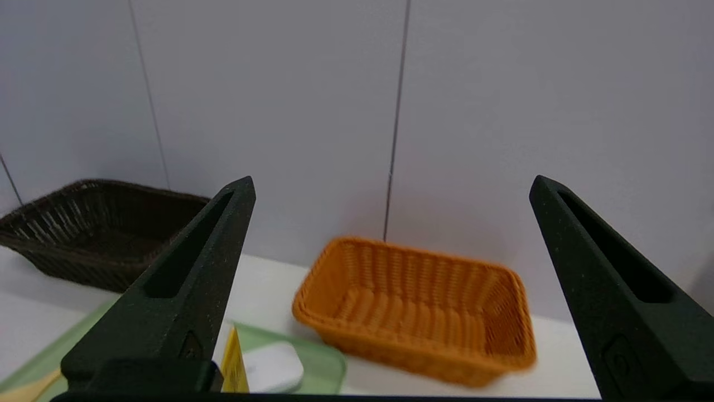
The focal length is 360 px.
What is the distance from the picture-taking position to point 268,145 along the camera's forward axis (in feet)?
1.84

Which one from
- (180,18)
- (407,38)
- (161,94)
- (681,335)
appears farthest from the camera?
(161,94)

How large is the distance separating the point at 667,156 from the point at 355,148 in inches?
15.29

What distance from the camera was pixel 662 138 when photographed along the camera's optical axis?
1.392 feet

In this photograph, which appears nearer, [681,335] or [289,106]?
[681,335]

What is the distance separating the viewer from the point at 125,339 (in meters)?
0.07

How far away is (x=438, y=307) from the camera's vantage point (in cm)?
57.9

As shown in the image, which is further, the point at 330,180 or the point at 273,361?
the point at 330,180

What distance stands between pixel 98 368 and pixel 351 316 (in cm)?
51.0

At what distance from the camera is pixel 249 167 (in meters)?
0.59

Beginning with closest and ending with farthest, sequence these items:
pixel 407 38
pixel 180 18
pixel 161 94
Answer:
pixel 407 38 → pixel 180 18 → pixel 161 94

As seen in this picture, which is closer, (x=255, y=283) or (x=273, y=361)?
(x=273, y=361)

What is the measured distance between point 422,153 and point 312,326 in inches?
10.63

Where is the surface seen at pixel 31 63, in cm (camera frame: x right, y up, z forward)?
(-54.9, 23.7, 60.3)

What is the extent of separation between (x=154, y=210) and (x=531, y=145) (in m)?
0.64

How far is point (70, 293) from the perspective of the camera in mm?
559

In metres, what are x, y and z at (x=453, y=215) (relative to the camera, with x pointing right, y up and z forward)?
(0.139, -0.015, 0.541)

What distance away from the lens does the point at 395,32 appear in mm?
440

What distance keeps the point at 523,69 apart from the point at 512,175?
13.6 cm

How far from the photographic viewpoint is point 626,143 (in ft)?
1.43

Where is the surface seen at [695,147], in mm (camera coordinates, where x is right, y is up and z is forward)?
(392, 68, 421)

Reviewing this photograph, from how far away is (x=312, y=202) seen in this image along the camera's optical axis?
594 mm

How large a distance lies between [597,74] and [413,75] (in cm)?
20.8
